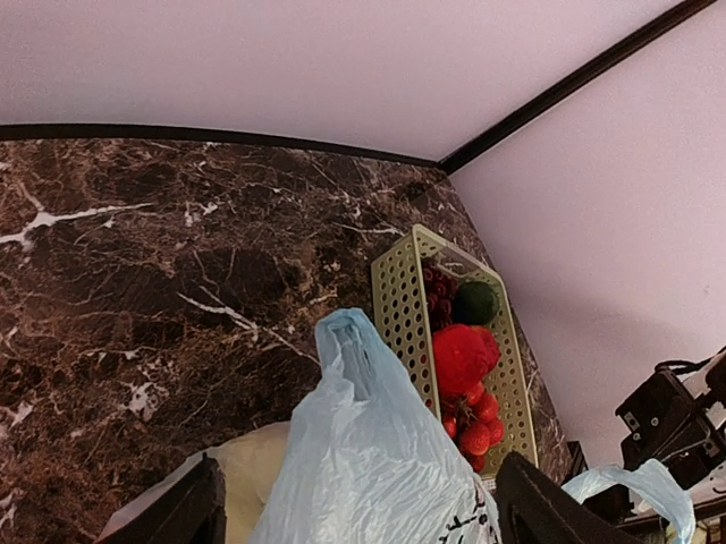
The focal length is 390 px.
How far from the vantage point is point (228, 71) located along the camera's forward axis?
1.143ft

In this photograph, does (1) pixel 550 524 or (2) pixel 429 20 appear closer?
(1) pixel 550 524

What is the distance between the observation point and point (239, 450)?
0.233 meters

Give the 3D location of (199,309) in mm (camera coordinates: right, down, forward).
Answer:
(-129, 31, 309)

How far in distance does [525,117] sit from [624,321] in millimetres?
478

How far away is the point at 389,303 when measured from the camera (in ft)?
1.419

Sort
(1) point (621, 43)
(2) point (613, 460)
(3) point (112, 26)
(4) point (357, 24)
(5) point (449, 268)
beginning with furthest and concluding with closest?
(2) point (613, 460)
(1) point (621, 43)
(5) point (449, 268)
(4) point (357, 24)
(3) point (112, 26)

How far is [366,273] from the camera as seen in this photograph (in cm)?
48.0

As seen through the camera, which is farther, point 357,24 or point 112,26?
point 357,24

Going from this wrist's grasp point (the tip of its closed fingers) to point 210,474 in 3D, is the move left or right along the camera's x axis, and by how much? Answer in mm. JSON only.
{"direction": "left", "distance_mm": 38}

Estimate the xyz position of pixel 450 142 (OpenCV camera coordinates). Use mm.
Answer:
(206, -276, 772)

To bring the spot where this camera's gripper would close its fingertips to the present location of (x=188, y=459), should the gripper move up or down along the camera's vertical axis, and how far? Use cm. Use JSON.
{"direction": "down", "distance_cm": 8.4}

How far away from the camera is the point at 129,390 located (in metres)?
0.241

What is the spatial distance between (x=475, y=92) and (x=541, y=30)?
16.6 cm

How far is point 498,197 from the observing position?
824 millimetres

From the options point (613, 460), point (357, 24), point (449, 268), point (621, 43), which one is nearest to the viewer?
point (357, 24)

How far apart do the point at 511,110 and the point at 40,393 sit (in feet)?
2.858

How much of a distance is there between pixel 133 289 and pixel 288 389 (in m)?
0.160

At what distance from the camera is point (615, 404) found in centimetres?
68.8

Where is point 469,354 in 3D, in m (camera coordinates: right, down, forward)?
(0.112, 0.078, 0.360)

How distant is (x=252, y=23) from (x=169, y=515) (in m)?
0.375

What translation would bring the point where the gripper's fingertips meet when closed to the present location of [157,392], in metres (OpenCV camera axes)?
(-0.148, 0.035, 0.163)

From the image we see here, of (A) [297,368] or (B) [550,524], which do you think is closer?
(B) [550,524]

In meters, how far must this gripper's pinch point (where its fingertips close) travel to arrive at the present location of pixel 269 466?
0.164

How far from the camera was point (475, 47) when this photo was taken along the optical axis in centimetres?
47.5

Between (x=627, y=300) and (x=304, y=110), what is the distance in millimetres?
706

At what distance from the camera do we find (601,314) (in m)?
0.699
